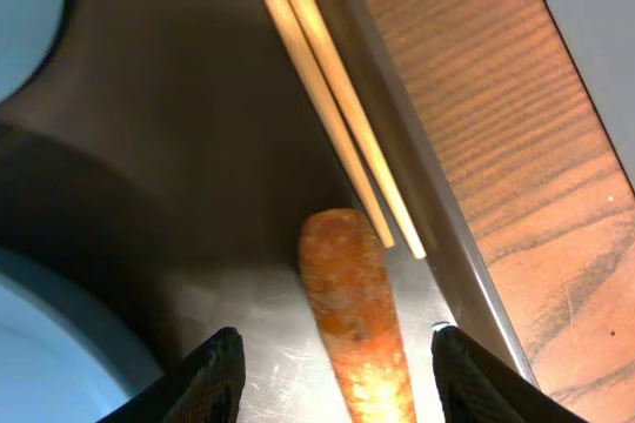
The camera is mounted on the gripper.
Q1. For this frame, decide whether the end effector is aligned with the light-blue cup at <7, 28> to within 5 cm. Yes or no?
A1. no

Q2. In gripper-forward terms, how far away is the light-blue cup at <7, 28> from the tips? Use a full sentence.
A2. The approach-axis offset between the TCP and the light-blue cup at <7, 28> is 4.1 cm.

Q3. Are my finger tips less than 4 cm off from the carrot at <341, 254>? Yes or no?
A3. yes

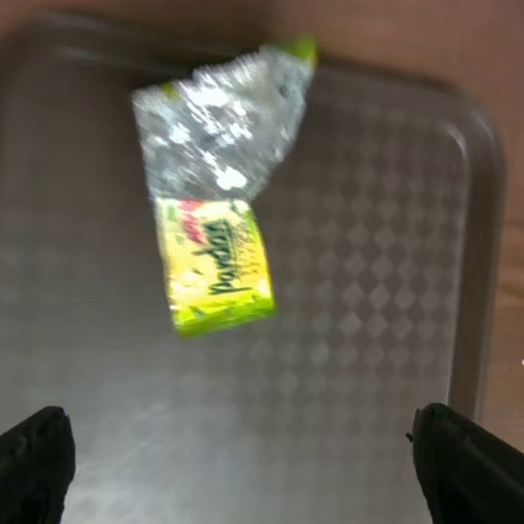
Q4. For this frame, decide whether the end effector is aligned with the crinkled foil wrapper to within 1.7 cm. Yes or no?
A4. no

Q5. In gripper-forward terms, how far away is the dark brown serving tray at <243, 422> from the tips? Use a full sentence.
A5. The approach-axis offset between the TCP and the dark brown serving tray is 13.1 cm.

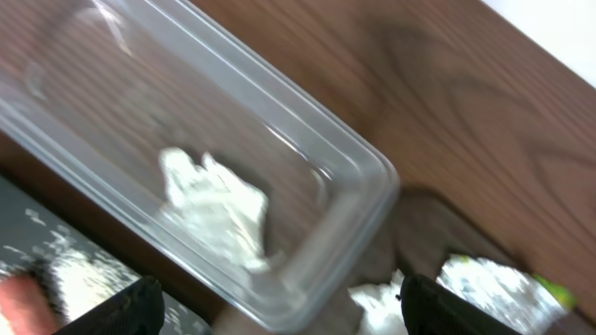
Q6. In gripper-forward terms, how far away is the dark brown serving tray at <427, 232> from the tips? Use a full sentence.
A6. The approach-axis offset between the TCP and the dark brown serving tray is 18.6 cm.

